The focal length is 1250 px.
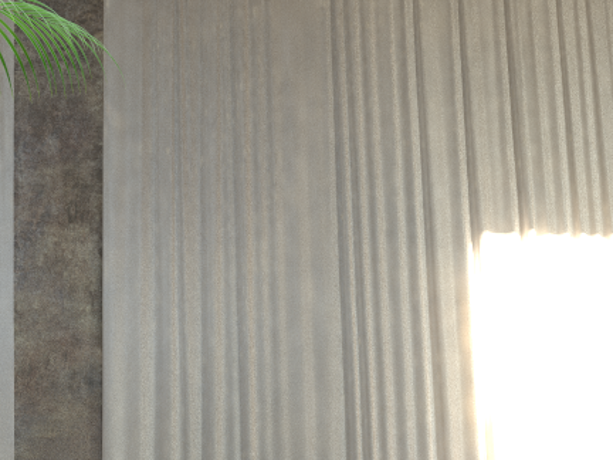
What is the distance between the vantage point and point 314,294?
13434 millimetres

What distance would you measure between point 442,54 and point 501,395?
3975mm

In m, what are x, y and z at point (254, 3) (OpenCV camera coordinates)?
(-0.58, -2.51, 14.17)

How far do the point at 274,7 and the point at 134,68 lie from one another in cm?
177

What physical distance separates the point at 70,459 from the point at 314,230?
11.7ft

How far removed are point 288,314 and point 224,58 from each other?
9.63ft

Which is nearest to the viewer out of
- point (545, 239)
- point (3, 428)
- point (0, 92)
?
point (3, 428)

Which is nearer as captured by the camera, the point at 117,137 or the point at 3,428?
the point at 3,428

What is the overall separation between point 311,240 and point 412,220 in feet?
3.85

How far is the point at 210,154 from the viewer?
13.5 metres

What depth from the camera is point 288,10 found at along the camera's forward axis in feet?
46.7

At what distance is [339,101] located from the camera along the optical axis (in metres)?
14.0

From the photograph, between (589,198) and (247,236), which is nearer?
(247,236)

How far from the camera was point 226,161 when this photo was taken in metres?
13.6

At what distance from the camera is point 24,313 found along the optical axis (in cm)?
1288

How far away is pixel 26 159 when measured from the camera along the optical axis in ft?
43.6

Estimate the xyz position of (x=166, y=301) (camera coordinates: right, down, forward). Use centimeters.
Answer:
(-146, 75, 1301)

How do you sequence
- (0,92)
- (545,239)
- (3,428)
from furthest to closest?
(545,239)
(0,92)
(3,428)

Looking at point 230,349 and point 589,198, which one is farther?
point 589,198

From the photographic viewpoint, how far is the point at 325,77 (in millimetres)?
14100

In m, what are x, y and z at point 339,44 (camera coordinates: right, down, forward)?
(0.38, -2.07, 14.20)

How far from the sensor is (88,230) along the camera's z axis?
521 inches

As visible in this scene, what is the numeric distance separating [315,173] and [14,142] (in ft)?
10.6
